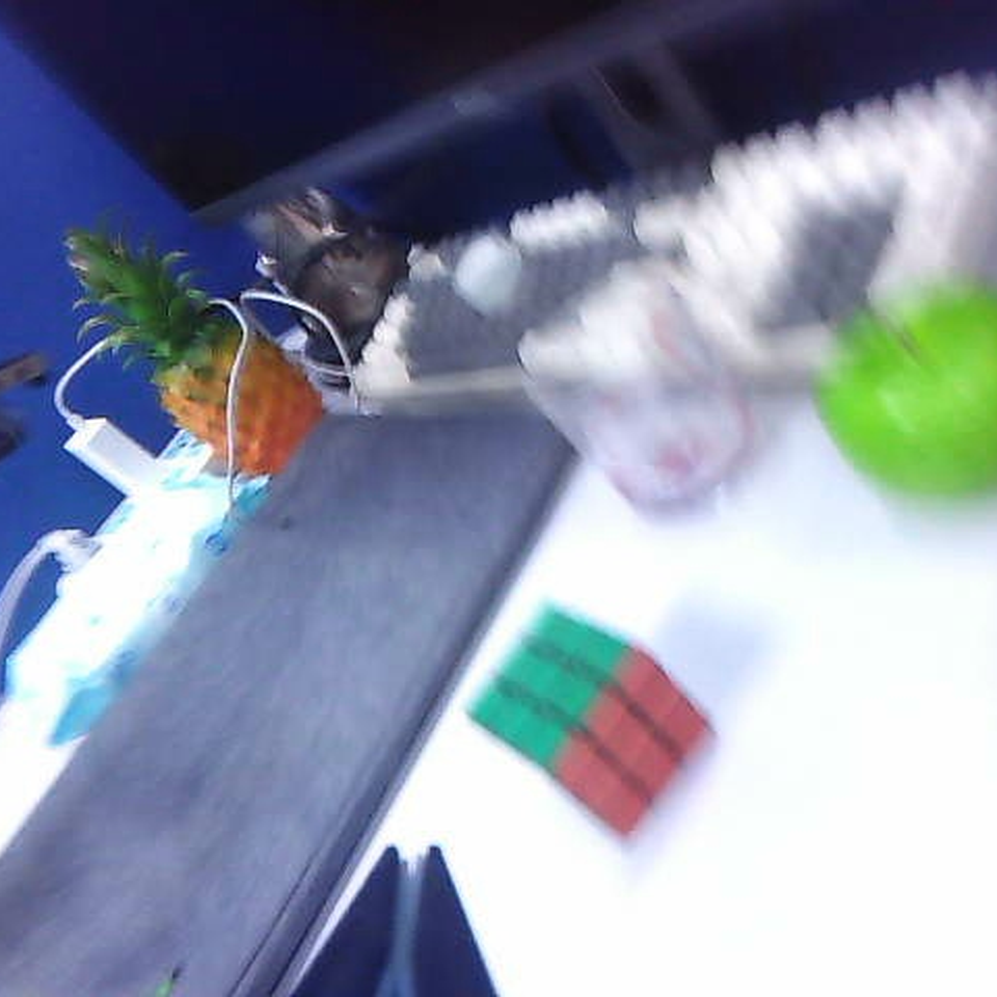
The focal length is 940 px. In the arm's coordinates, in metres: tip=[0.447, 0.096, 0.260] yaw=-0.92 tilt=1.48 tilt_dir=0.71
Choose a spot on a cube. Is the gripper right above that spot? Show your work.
Cube: at (590, 717)
Spot straight below the gripper: below the image
Offset right in the image ≈ -0.067 m
Offset up in the image ≈ 0.158 m
Image right, in the arm's axes = (cos(yaw), sin(yaw)) = (cos(-0.92), sin(-0.92)) = (0.606, -0.796)
Image up, in the arm's axes = (-sin(yaw), cos(yaw)) = (0.796, 0.606)
Move = offset right * image right + offset up * image up = -0.067 * (0.606, -0.796) + 0.158 * (0.796, 0.606) = (0.085, 0.149) m
New position = tip + move = (0.447, 0.096) + (0.085, 0.149) = (0.532, 0.245) m
Distance to move = sqrt(0.085^2 + 0.149^2) = 0.172 m
Lined up (within 0.02 m)? 0.172 >= 0.02, so no
